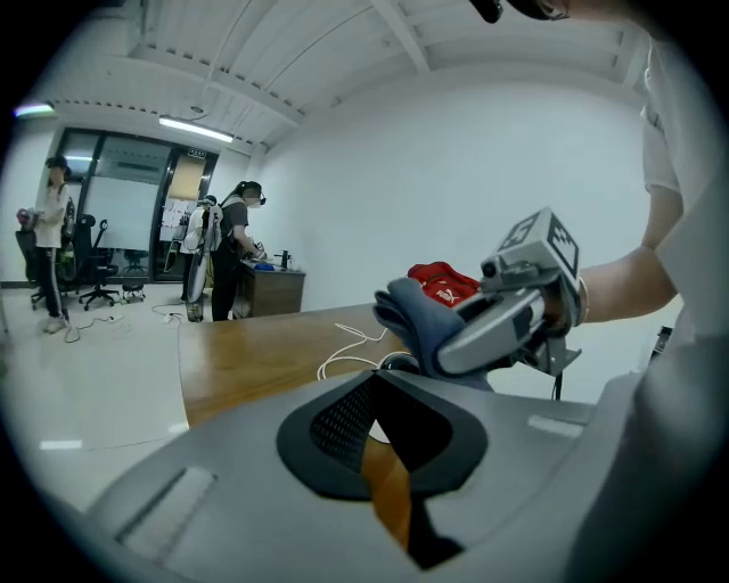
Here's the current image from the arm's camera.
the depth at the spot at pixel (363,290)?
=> ~121.2 centimeters.
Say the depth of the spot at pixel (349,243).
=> ~128.4 centimeters.
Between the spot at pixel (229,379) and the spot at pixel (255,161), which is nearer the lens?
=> The spot at pixel (229,379).
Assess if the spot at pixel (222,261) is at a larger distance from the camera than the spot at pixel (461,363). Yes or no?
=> Yes.
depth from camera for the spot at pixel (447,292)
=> ~66.2 centimeters.
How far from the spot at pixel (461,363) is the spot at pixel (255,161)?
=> ~421.3 centimeters.
